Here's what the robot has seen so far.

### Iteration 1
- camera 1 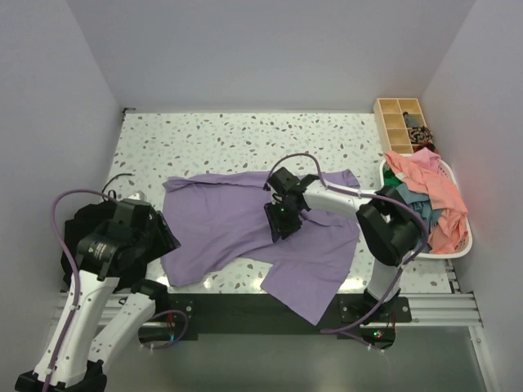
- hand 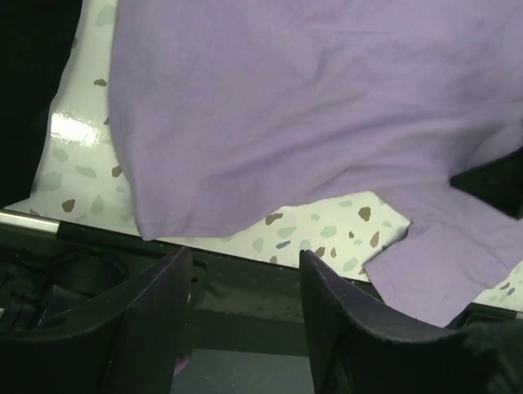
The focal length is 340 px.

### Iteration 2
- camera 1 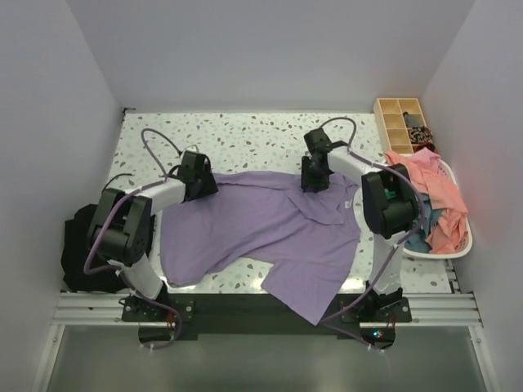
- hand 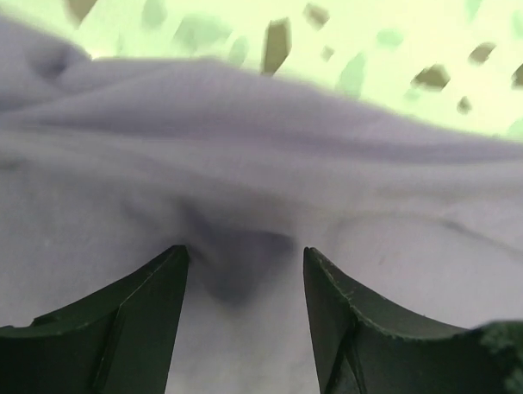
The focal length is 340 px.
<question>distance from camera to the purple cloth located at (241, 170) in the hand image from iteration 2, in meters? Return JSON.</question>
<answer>{"answer_m": 0.146}</answer>
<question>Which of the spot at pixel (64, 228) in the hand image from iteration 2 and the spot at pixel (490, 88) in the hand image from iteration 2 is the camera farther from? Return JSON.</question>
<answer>{"answer": "spot at pixel (490, 88) in the hand image from iteration 2"}</answer>
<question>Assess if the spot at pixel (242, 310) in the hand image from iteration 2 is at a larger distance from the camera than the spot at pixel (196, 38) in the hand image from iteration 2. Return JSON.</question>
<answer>{"answer": true}</answer>
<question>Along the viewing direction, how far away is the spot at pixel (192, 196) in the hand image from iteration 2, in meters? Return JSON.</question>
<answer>{"answer_m": 0.144}</answer>
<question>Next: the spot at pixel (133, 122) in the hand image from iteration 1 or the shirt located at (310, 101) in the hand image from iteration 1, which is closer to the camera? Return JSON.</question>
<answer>{"answer": "spot at pixel (133, 122) in the hand image from iteration 1"}</answer>
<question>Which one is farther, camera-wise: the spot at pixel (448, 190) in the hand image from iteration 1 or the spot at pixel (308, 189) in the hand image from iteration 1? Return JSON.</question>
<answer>{"answer": "spot at pixel (448, 190) in the hand image from iteration 1"}</answer>
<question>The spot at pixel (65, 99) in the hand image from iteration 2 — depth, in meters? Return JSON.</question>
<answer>{"answer_m": 0.128}</answer>
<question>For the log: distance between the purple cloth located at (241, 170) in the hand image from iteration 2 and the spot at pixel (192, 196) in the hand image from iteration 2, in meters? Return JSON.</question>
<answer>{"answer_m": 0.023}</answer>
